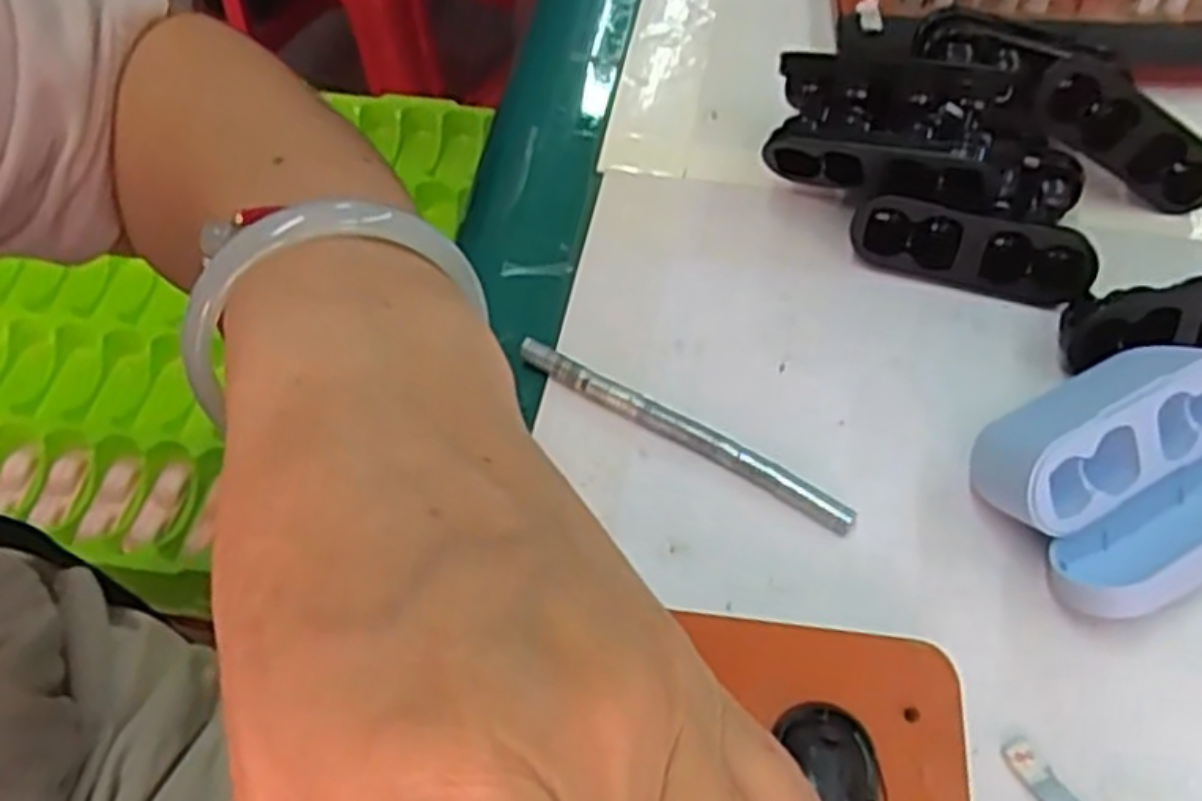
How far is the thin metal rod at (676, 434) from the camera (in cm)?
24.5
